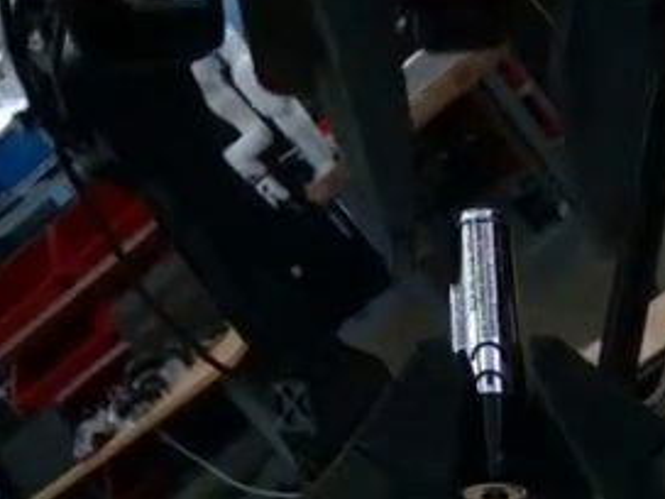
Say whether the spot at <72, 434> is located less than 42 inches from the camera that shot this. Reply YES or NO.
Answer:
NO
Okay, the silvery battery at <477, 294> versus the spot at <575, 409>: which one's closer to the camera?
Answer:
The spot at <575, 409>
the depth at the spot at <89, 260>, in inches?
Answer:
Around 131.1 inches
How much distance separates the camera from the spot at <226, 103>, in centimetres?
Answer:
Around 233.5 centimetres
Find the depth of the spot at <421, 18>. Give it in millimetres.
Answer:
Around 181 millimetres
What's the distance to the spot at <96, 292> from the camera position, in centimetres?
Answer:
Around 333.7 centimetres
